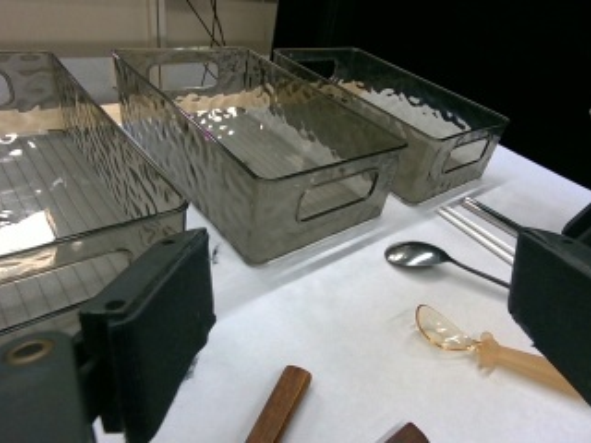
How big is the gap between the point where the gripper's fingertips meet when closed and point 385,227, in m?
0.259

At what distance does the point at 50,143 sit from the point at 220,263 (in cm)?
21.7

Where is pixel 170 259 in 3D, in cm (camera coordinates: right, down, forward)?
(-2.5, 0.8, 8.3)

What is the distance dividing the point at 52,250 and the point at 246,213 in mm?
120

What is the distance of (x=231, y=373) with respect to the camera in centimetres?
23.0

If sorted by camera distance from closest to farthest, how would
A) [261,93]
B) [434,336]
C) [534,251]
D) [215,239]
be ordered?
[534,251] < [434,336] < [215,239] < [261,93]

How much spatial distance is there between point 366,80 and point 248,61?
0.178 meters

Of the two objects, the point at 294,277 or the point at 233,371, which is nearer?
the point at 233,371

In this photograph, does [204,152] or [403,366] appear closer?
[403,366]

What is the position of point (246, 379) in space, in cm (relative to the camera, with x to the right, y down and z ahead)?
(-2.7, 8.9, 22.8)

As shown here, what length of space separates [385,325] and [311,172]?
0.117 meters

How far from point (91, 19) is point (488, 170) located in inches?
47.96

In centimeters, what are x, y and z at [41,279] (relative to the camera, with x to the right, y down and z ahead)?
(-15.6, 3.6, 26.0)

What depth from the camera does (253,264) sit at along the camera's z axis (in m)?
0.301

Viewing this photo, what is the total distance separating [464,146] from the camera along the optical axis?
397 millimetres

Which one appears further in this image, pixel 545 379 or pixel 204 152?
pixel 204 152

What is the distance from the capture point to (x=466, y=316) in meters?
0.289

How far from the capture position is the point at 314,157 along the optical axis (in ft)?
1.433

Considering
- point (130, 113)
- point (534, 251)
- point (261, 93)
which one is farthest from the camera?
point (261, 93)

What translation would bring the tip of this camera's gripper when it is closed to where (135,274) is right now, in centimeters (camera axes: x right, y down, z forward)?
(-4.9, 0.2, -3.4)

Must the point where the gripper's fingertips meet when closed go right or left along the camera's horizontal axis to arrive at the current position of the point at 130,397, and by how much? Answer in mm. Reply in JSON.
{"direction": "left", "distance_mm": 47}

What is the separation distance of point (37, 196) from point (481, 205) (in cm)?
41.0

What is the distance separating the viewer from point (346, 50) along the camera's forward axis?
0.571 metres

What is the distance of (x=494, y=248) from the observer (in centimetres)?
36.4

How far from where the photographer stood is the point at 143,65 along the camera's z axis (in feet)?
1.378

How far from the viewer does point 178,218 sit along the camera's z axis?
0.728 feet

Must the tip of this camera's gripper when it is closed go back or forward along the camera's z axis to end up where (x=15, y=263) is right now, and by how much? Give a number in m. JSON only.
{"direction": "forward", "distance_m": 0.067}
